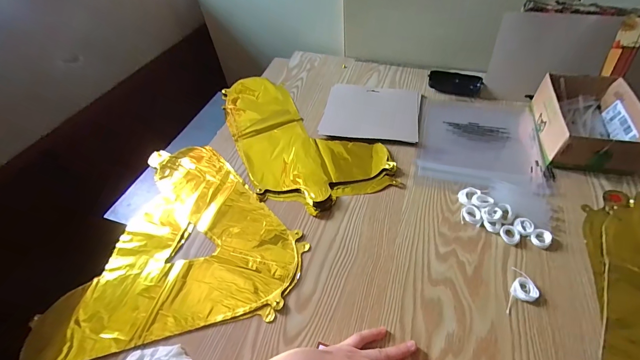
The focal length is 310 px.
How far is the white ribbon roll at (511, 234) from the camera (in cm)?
43.9
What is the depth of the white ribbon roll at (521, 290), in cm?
38.7
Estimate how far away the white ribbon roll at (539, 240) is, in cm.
43.0
